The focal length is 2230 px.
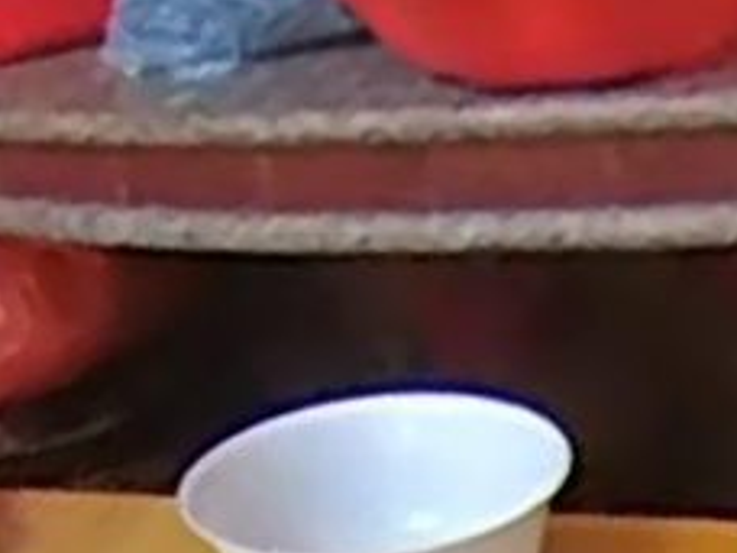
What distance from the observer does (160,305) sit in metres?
1.30

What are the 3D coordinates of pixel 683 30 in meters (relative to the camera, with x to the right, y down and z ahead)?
(0.120, -0.094, 0.870)

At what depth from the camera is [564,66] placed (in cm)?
87.5

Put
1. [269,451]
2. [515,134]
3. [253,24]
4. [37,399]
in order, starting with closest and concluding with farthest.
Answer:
1. [269,451]
2. [515,134]
3. [253,24]
4. [37,399]

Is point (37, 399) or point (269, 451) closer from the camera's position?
point (269, 451)

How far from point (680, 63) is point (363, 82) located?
14.5 cm

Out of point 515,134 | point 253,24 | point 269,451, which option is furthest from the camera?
point 253,24

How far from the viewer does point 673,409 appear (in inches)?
54.47

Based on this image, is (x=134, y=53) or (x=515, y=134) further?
(x=134, y=53)

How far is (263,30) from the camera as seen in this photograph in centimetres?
99.6

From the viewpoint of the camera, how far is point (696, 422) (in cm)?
138.2

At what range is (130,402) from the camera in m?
1.29

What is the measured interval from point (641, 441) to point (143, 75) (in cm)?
49.4

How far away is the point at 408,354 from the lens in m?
1.37

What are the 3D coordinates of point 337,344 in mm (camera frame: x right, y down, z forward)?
(-19, 41, 1357)

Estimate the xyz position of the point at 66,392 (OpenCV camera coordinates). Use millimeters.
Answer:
(-173, 67, 1270)

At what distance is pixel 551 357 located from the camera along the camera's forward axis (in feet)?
4.55

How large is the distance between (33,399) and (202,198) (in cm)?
34.6

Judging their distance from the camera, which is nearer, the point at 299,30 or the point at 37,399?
the point at 299,30

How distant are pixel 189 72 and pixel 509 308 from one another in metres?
0.42

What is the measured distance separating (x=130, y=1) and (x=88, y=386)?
0.33 metres

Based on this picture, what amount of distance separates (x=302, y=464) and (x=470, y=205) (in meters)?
0.23

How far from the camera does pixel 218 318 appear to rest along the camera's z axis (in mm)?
1312
